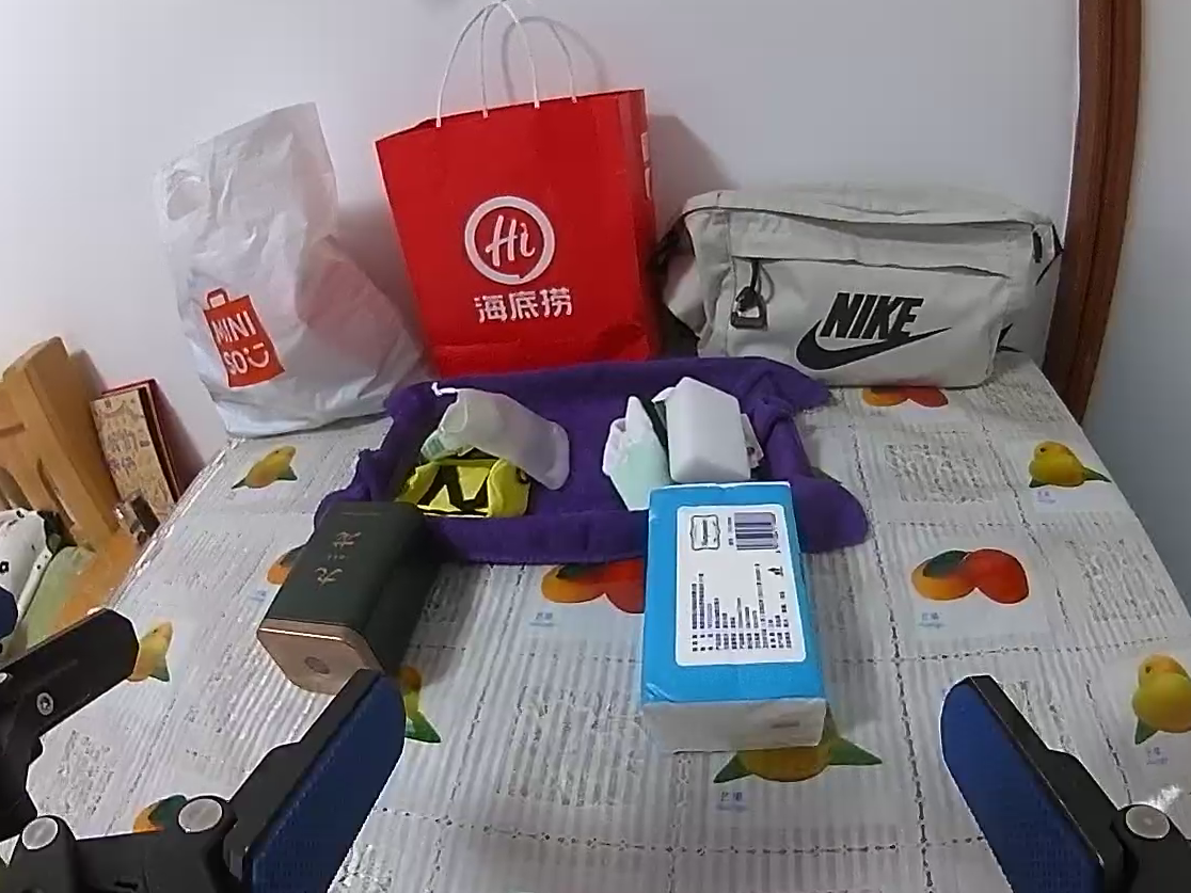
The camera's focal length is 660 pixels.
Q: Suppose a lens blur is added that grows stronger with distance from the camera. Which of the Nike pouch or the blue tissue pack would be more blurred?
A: The Nike pouch.
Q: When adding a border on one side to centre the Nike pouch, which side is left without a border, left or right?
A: Left.
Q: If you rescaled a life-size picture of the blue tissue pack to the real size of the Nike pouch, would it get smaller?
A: No.
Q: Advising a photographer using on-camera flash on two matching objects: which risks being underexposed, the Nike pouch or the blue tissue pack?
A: The Nike pouch.
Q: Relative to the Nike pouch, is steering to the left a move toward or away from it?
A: Away from.
